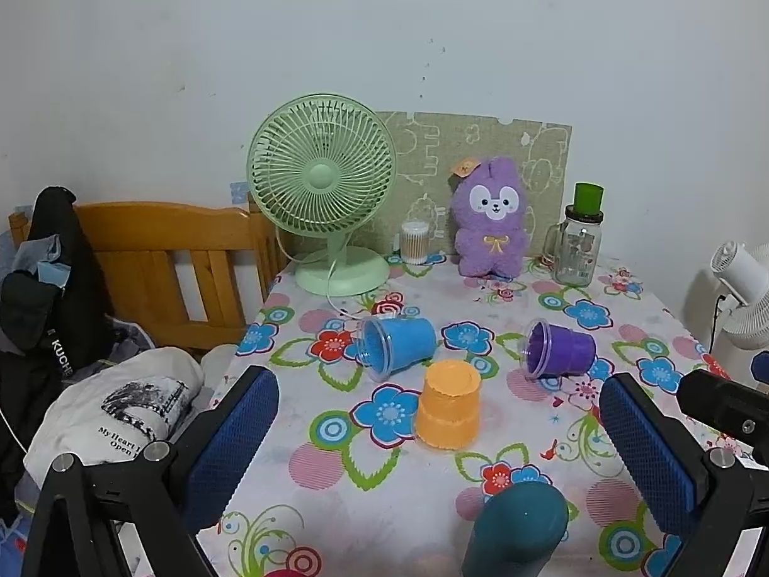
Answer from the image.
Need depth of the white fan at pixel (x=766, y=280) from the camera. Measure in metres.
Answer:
The camera sees the white fan at pixel (x=766, y=280) at a depth of 0.671 metres.
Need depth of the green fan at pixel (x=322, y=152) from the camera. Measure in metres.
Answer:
The camera sees the green fan at pixel (x=322, y=152) at a depth of 0.500 metres.
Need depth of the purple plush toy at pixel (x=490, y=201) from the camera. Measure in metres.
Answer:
The camera sees the purple plush toy at pixel (x=490, y=201) at a depth of 0.691 metres.
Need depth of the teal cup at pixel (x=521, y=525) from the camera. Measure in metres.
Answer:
The camera sees the teal cup at pixel (x=521, y=525) at a depth of 0.186 metres.
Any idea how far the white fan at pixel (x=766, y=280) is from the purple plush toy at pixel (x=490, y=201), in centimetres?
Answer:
A straight line from the white fan at pixel (x=766, y=280) to the purple plush toy at pixel (x=490, y=201) would be 71.0 centimetres long.
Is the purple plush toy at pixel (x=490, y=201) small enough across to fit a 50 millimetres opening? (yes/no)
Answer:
No.
